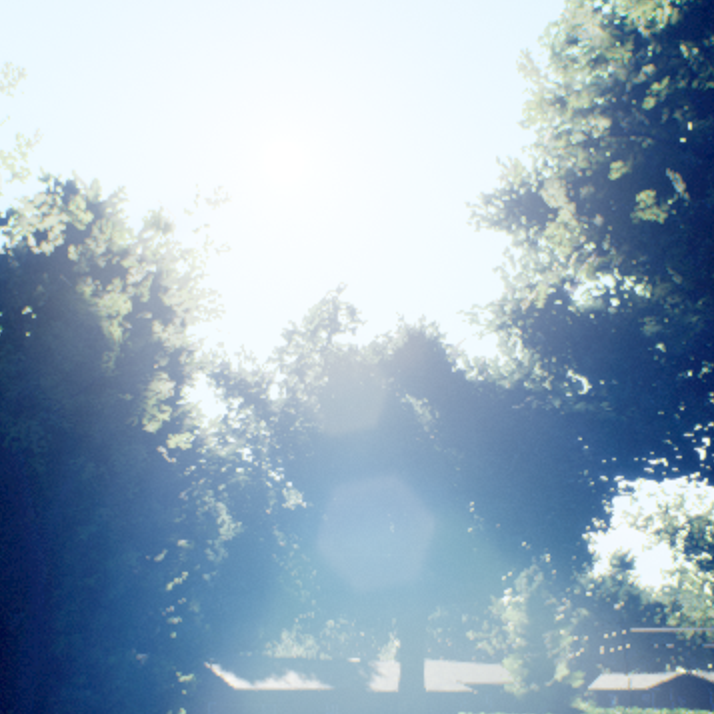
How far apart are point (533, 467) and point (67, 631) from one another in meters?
25.3

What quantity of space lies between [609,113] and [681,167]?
4619 mm

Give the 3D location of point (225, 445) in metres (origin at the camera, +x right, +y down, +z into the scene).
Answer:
(-8.45, 5.91, 40.52)

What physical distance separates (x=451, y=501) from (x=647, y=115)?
22066mm

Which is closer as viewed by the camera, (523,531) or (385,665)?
(523,531)

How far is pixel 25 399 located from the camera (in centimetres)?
2153

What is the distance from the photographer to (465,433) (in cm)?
3724

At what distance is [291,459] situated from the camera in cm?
4257

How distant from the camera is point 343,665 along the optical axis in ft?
152

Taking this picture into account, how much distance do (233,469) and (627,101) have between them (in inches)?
1080

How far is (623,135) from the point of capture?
22.7 meters

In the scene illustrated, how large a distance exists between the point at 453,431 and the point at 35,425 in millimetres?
22371

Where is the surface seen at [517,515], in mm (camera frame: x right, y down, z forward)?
(11216, 11328, 43629)

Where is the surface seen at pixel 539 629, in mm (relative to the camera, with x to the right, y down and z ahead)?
(19633, 29586, 65231)

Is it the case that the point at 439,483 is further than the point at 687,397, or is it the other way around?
the point at 439,483

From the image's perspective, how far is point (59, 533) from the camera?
2080 cm

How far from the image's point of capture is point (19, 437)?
66.2 feet

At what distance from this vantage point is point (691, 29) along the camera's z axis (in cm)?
1956

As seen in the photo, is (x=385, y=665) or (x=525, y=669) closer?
(x=385, y=665)

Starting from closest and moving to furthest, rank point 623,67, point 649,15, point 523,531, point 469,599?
1. point 649,15
2. point 623,67
3. point 523,531
4. point 469,599

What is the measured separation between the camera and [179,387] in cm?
2942

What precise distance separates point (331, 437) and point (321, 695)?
1808 cm

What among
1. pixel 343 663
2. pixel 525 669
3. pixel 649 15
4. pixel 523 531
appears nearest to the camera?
pixel 649 15
